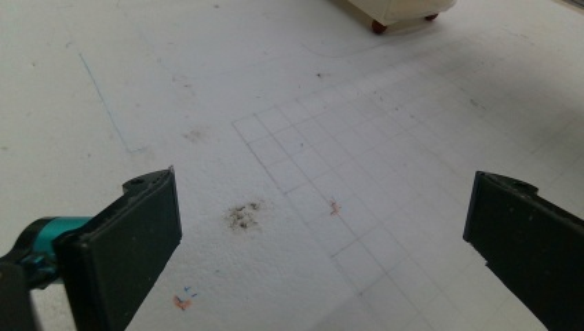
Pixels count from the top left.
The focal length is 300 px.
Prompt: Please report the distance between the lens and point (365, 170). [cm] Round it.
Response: 22 centimetres

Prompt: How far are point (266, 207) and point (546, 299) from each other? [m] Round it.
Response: 0.14 metres

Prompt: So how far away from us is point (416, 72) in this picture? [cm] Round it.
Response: 32 centimetres

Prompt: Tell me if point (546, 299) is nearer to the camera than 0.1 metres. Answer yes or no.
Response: Yes

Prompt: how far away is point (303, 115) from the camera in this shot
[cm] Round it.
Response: 25 centimetres

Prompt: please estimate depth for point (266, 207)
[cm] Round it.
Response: 19 centimetres

